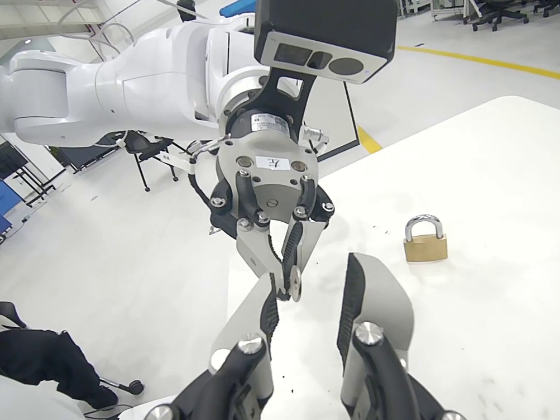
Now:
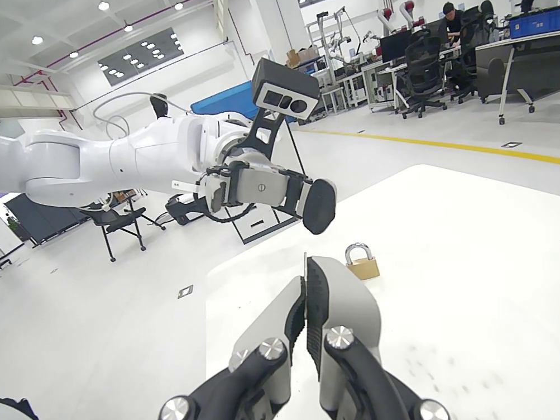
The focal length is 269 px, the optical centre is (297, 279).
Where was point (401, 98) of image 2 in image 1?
[473, 5]
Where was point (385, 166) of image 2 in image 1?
[447, 91]
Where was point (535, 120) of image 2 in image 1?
out of view
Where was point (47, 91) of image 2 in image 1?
[73, 4]
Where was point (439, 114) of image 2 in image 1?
[518, 28]
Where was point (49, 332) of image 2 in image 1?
[91, 261]
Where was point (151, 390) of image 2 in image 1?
[184, 324]
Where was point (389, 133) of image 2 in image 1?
[455, 48]
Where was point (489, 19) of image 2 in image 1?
out of view
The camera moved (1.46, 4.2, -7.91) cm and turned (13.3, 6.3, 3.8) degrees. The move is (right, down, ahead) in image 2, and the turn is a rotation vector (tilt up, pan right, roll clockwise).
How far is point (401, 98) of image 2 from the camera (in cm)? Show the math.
Match in image 1: (473, 5)
Lens distortion: too large to triangulate
Depth ~ 377.6 cm
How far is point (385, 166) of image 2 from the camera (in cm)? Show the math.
Match in image 1: (447, 91)
Lens distortion: too large to triangulate
Depth ~ 274.2 cm
